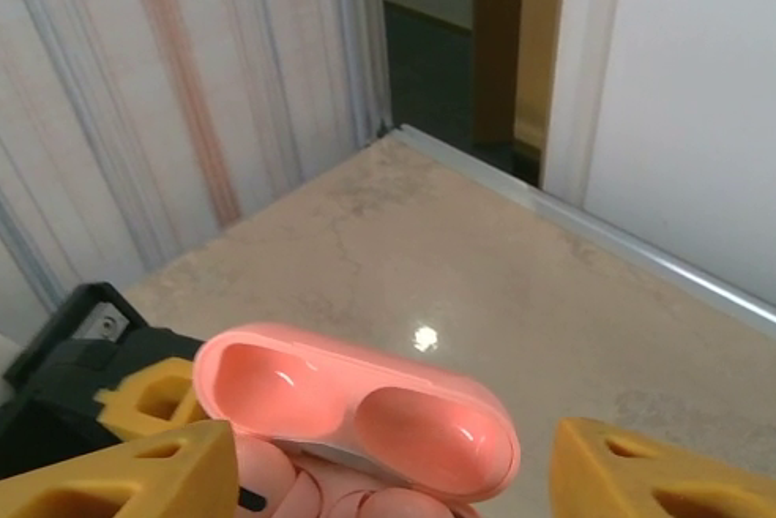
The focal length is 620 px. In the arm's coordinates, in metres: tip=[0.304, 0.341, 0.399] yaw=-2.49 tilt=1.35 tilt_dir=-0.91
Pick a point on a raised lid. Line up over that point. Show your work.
Raised lid: pixel (355, 412)
Where the gripper would land: (400, 499)
Offset right in the image ≈ -0.007 m
Offset up in the image ≈ 0.013 m
Image right, in the arm's axes = (cos(yaw), sin(yaw)) = (cos(-2.49), sin(-2.49)) = (-0.795, -0.606)
Image up, in the arm's axes = (-sin(yaw), cos(yaw)) = (0.606, -0.795)
Move = offset right × image right + offset up × image up = -0.007 × (-0.795, -0.606) + 0.013 × (0.606, -0.795) = (0.013, -0.006) m
New position = tip + move = (0.304, 0.341) + (0.013, -0.006) = (0.317, 0.335) m
Length of the move = √(0.013² + (-0.006)²) = 0.014 m
Lined up before moving (within 0.02 m)? 0.014 < 0.02, so yes
